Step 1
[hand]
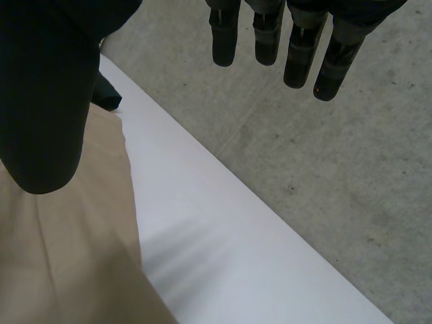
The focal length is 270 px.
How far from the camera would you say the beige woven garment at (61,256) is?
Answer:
0.260 m
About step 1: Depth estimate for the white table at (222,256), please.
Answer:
0.407 m
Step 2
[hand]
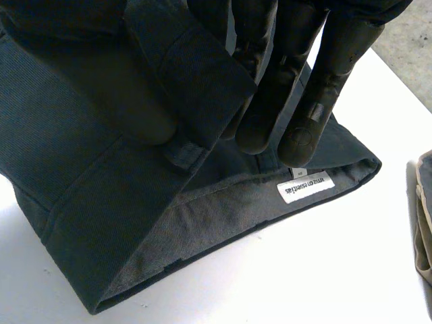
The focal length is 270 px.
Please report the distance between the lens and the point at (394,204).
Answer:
0.288 m
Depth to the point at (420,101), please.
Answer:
0.570 m
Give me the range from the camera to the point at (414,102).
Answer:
0.536 m
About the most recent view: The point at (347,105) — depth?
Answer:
0.364 m
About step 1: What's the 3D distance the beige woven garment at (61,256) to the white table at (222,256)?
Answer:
0.227 m
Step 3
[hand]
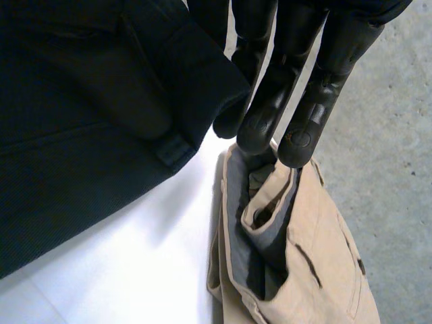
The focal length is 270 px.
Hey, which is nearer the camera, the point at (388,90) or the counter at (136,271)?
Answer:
the counter at (136,271)
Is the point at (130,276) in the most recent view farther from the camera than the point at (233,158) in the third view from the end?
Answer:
no
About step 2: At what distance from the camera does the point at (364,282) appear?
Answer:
0.225 m
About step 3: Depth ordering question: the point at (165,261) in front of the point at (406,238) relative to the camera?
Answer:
yes
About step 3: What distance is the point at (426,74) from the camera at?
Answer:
0.487 m
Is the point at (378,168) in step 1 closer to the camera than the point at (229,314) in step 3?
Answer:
no
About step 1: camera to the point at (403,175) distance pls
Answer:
0.551 m
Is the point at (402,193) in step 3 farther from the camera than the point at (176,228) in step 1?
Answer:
yes
